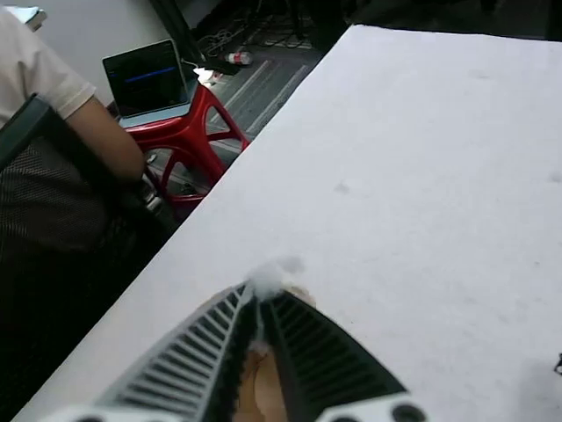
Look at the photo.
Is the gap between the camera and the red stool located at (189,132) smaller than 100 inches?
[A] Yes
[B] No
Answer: [A] Yes
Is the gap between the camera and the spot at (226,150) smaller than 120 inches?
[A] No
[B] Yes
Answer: [B] Yes
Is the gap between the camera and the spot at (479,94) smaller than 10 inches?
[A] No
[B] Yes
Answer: [A] No
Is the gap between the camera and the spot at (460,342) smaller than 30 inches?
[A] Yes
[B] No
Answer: [A] Yes
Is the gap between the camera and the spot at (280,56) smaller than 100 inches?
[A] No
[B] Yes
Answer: [B] Yes
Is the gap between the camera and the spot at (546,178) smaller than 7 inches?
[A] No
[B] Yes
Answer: [A] No
